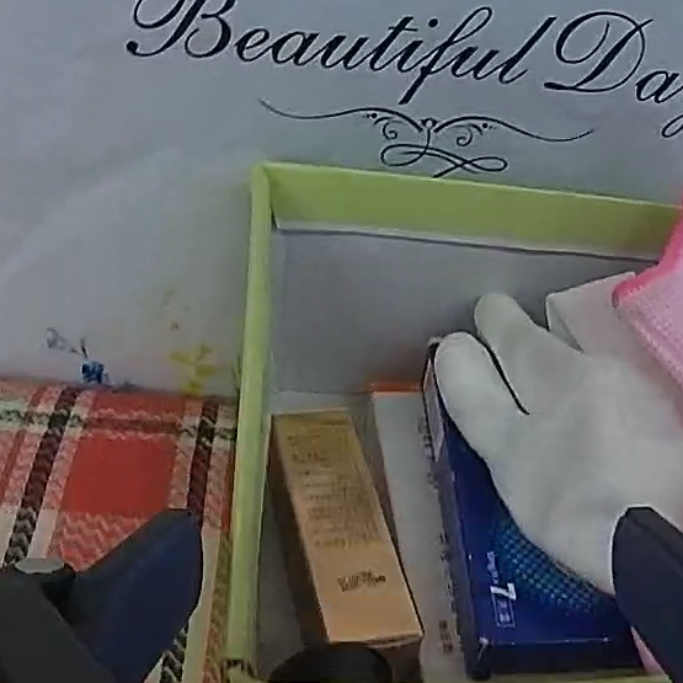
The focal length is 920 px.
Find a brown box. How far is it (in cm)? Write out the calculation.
Pixel: (353, 593)
Opposite edges: (289, 560), (389, 529)
Span in pixels = sqrt((389 - 289)^2 + (560 - 529)^2) = 105 px
Real span: about 2.7 cm
Depth = focal length * real span / span in pixels = 920 * 2.7 / 105 = 23.7 cm
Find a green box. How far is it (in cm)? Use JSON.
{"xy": [359, 265], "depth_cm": 28.0}
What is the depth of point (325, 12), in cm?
24.2
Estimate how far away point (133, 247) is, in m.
0.28
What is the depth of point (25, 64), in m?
0.24
